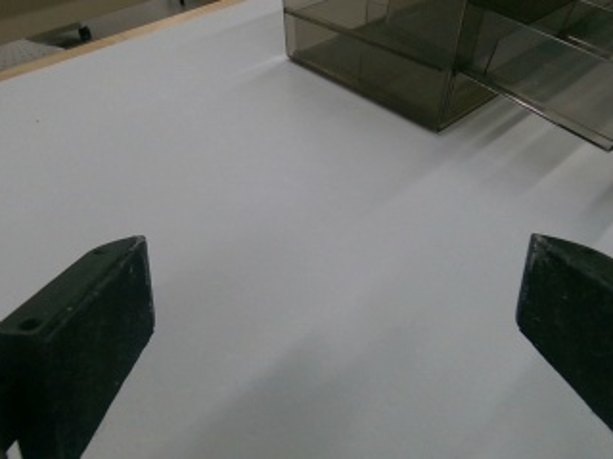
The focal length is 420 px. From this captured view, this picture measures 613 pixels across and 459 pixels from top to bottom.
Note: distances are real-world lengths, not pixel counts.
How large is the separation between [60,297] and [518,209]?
0.609ft

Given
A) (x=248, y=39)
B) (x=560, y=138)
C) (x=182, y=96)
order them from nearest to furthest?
(x=560, y=138) → (x=182, y=96) → (x=248, y=39)

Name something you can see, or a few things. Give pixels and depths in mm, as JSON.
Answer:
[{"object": "white table", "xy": [267, 192], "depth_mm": 205}]

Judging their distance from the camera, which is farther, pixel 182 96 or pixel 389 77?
pixel 182 96

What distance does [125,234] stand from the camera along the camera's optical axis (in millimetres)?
188

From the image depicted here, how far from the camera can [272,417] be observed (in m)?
0.131

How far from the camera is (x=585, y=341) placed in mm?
79

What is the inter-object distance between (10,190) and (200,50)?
6.95 inches

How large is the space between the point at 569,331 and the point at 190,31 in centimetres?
35.7

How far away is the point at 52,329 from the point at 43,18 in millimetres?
1395

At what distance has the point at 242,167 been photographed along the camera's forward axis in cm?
21.9

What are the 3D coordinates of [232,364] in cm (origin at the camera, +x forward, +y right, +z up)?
(14.4, -2.6, -4.7)

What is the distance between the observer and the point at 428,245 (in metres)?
0.178

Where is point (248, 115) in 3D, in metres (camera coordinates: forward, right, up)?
(0.254, -0.036, 0.070)

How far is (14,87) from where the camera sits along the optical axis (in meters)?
0.292

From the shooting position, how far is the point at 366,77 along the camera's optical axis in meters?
0.253

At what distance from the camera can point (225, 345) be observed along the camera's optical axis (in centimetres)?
14.9

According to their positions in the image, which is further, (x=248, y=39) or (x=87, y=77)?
(x=248, y=39)
